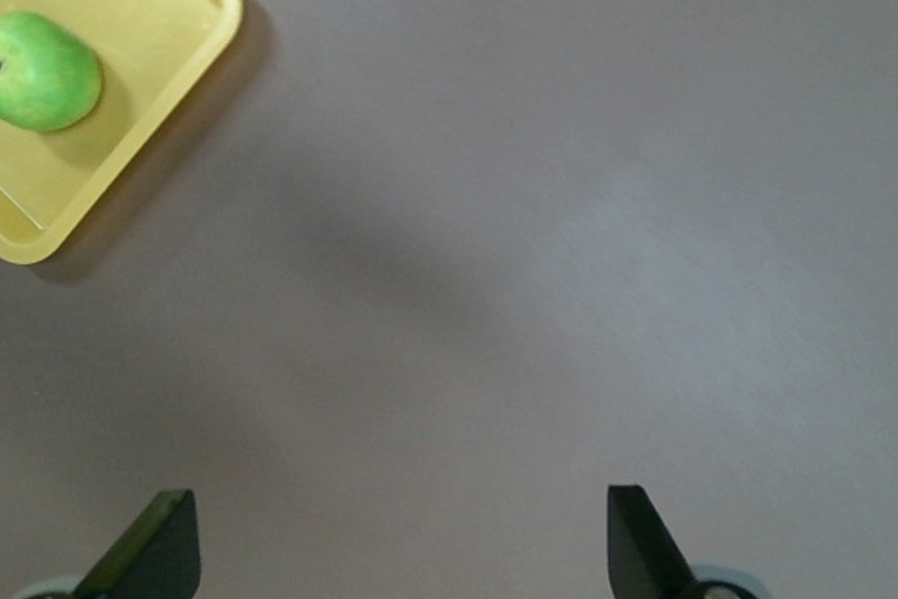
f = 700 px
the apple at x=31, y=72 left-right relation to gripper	Left.
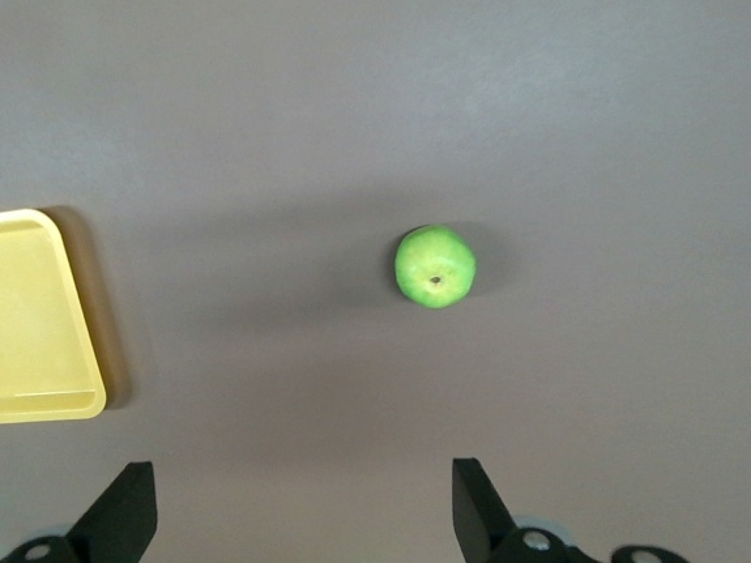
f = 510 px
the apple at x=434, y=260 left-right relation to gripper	Right.
